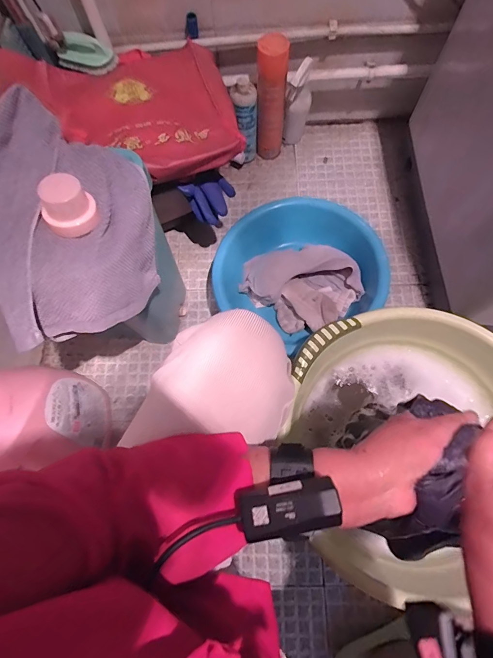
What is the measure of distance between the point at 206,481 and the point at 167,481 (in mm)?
30

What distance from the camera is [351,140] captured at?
96.4 cm

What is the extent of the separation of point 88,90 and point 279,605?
0.993m

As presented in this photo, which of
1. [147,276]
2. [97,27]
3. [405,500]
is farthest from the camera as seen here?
[97,27]

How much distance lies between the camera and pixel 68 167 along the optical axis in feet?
1.428

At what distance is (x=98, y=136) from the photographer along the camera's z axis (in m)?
0.575

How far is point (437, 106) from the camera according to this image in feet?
2.401

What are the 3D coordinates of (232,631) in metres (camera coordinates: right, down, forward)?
(-0.013, 0.279, 0.334)

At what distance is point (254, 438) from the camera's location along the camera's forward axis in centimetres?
35.4

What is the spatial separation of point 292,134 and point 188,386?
2.685 ft

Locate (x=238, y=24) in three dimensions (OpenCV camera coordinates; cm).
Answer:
(-1.7, -62.5, 74.2)

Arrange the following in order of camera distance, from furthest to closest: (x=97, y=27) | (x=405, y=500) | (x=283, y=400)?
(x=97, y=27) → (x=283, y=400) → (x=405, y=500)

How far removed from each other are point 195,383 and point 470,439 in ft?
0.800

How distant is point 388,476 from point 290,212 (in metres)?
0.631

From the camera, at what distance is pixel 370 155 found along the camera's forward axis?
3.094 feet

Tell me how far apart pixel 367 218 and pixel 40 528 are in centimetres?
89.0

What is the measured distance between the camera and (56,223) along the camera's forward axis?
1.354 ft

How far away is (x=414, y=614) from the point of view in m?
0.288

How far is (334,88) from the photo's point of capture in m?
0.838

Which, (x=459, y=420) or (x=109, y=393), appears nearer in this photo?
(x=459, y=420)

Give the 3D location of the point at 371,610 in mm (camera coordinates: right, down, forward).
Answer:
(223, 502, 645)

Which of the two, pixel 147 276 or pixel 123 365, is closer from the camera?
pixel 147 276

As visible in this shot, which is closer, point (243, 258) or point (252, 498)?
point (252, 498)
